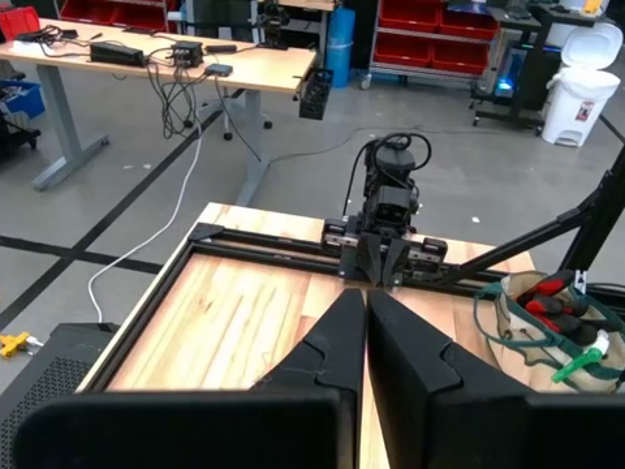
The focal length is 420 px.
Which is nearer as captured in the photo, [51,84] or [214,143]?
[51,84]

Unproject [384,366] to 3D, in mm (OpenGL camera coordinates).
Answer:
(14, -25, -80)

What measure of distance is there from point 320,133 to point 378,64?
1.34 meters

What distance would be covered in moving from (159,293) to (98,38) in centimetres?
213.4

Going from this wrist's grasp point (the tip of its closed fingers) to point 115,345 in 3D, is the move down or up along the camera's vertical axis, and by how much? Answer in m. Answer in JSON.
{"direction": "down", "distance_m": 0.155}

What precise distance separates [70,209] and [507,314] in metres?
2.50

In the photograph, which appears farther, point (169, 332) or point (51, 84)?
point (51, 84)

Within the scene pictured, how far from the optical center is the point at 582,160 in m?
3.41

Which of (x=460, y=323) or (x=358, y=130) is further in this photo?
(x=358, y=130)

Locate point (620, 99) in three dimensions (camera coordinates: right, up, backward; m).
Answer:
(3.330, 1.457, -4.403)

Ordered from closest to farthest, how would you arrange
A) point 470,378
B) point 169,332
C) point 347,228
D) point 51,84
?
point 470,378
point 347,228
point 169,332
point 51,84

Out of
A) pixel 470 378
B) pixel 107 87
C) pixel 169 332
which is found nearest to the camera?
pixel 470 378

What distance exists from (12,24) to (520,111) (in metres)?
3.82

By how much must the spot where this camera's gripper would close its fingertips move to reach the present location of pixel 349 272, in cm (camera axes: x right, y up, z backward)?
(6.0, -5.6, -72.0)

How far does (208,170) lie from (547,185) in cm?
244.2

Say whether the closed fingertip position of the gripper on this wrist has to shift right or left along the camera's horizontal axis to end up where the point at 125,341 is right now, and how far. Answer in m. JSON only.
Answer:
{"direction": "left", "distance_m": 0.314}

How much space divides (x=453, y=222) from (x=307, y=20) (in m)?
2.75

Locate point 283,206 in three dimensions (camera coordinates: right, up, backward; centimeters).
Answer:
(-17.6, 17.0, -258.5)

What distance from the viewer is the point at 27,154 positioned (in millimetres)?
2910

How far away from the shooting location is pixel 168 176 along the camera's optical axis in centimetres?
281.1

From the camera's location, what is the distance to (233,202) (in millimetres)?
2601

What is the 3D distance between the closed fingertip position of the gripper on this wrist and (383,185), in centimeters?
50.7

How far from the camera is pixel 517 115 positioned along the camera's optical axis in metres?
3.83

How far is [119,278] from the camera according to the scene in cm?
201.9

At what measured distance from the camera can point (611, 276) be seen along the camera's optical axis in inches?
87.69

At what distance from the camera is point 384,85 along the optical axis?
4.61 m

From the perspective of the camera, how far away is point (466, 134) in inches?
145.21
